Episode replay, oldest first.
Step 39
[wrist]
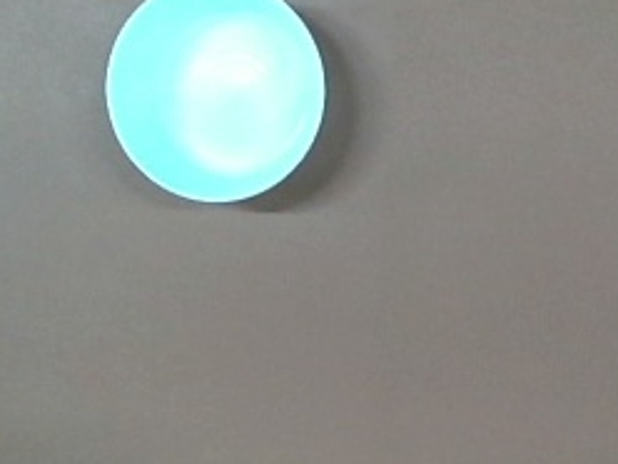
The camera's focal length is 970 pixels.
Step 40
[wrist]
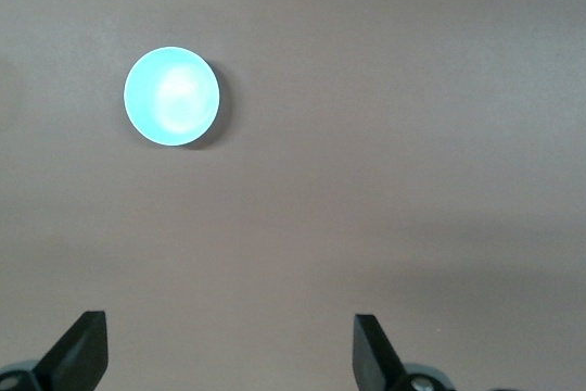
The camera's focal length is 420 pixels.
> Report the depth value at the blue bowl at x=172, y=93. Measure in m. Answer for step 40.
0.556 metres
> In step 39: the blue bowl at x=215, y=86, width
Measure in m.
0.122 metres
